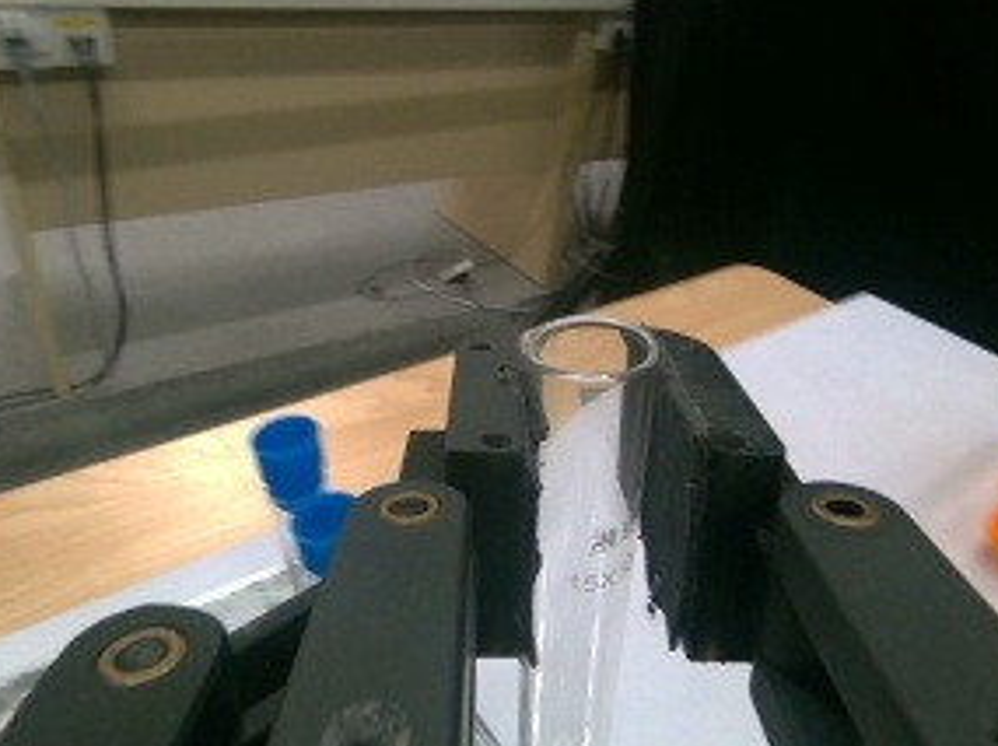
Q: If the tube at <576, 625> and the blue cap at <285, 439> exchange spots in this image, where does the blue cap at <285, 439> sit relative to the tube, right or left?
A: right
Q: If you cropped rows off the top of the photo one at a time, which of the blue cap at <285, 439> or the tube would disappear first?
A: the blue cap
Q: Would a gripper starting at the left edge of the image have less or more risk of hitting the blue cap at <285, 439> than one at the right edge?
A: more
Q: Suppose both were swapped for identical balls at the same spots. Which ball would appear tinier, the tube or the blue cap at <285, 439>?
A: the blue cap
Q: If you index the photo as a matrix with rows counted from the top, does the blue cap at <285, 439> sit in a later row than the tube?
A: no
